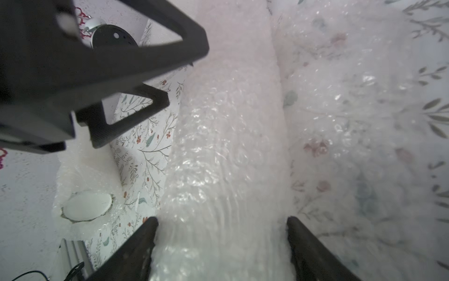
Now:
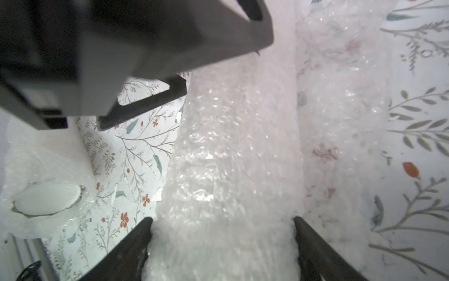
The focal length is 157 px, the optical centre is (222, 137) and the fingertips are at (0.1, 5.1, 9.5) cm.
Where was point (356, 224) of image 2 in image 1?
[351, 217]
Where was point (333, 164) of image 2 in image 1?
[325, 157]
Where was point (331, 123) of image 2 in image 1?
[321, 117]
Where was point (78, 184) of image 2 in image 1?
[109, 193]
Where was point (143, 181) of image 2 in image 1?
[159, 187]
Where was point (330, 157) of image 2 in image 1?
[322, 150]
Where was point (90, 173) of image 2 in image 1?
[119, 183]
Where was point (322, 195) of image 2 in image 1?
[315, 190]
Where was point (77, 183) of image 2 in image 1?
[107, 191]
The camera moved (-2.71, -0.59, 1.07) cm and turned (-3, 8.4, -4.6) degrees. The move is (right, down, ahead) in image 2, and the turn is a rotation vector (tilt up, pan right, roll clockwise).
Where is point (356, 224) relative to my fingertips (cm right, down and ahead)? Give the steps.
In image 1: (351, 217)
Lens distortion: small
Corrected for the turn = (351, 217) rotated by (3, -8.4, 4.6) degrees = (308, 208)
Disparity in x = 308 - 356 = -48 px
Pixels from centre = 308 - 222 = 86 px
Depth = (focal length × move right - pixels from centre × move ahead) / disparity = (157 × (-2.71) - 86 × 1.07) / (-48) = (-425.47 - 92.02) / (-48) = -517.49 / (-48) = 10.8 cm
Right of the camera ≈ 9.2 cm
Down from the camera ≈ 5.6 cm
From the fingertips = (right, down, depth) - fingertips = (9.2, 5.6, 10.8) - (0.1, 5.1, 9.5) = (9.1, 0.5, 1.3) cm
Would the fingertips close on that exact spot? no
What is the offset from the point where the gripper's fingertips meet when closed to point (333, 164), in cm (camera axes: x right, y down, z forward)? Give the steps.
In image 1: (325, 157)
Lens distortion: small
Corrected for the turn = (325, 157) rotated by (3, -8.4, 4.6) degrees = (293, 154)
Disparity in x = 293 - 333 = -40 px
Pixels from centre = 293 - 222 = 71 px
Depth = (focal length × move right - pixels from centre × move ahead) / disparity = (157 × (-2.71) - 71 × 1.07) / (-40) = (-425.47 - 75.97) / (-40) = -501.44 / (-40) = 12.5 cm
Right of the camera ≈ 8.8 cm
Down from the camera ≈ 1.9 cm
From the fingertips = (right, down, depth) - fingertips = (8.8, 1.9, 12.5) - (0.1, 5.1, 9.5) = (8.7, -3.2, 3.0) cm
Would the fingertips close on that exact spot? no
